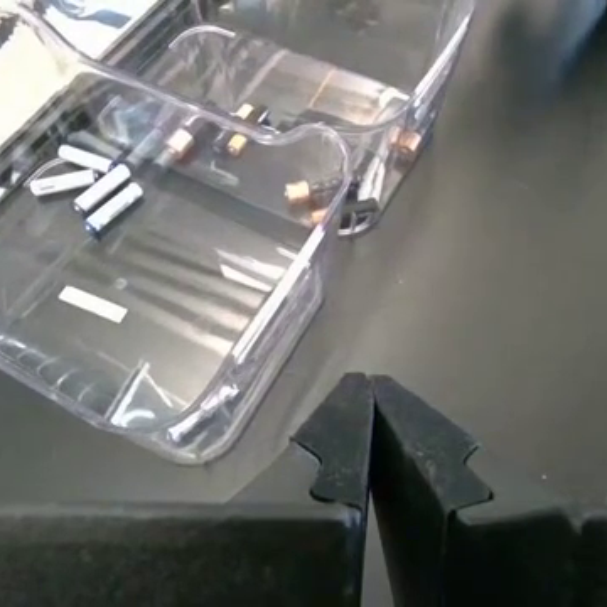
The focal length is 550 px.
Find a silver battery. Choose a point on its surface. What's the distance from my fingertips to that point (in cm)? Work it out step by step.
Where the fingertips would meet: pixel (367, 404), depth ≈ 11.0 cm
Silver battery: pixel (115, 177), depth ≈ 37.6 cm
Ahead = object depth − fingertip depth = 37.6 − 11.0 = 26.6 cm
Right of the fingertips ≈ -14.9 cm
Down from the fingertips ≈ -10.9 cm
Straight-line distance = √(ahead² + right² + down²) = √(26.6² + (-14.9)² + (-10.9)²) = 32.4 cm
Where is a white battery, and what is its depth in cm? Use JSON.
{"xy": [66, 182], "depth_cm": 37.8}
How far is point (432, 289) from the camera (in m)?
0.343
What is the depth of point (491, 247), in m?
0.358
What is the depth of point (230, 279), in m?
0.348
